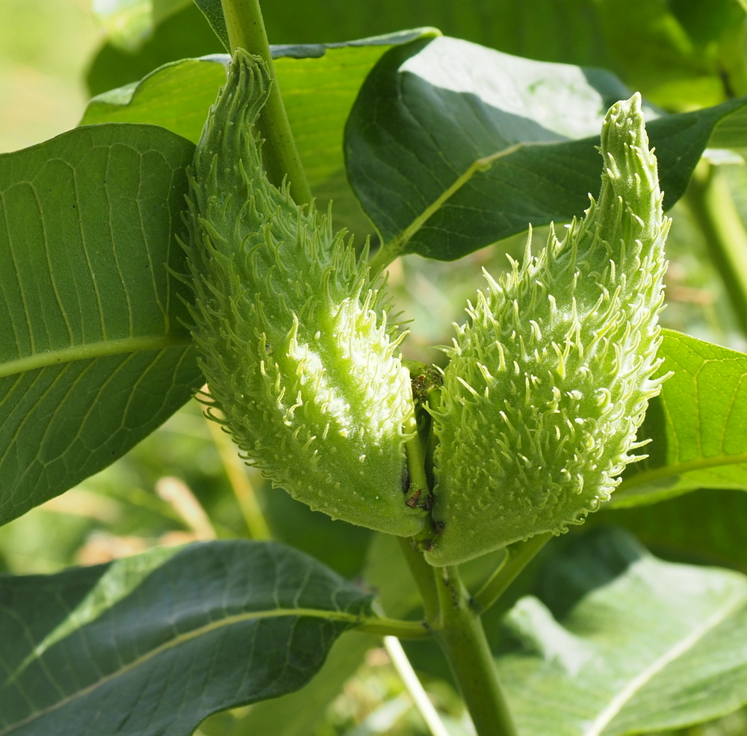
Next: depth of the thick plant stem located at (471,657) minus depth of the pair of green seed pods located at (498,370). Report lengths in cm.
Answer:
5.2
how far away is the pair of green seed pods located at (498,370) from the milkweed seed pod located at (293,329)
Report lengths in cm.
Answer:
3.9
Tell me the distance from the camera to the milkweed seed pod located at (293,329). Report lengths in cm.
Answer:
24.2
What distance is point (131,157) from the camera at? Report lengths in cm.
Answer:
26.0
What's the distance to point (585,254) from the camera position? Report lengths in cm.
Answer:
24.6
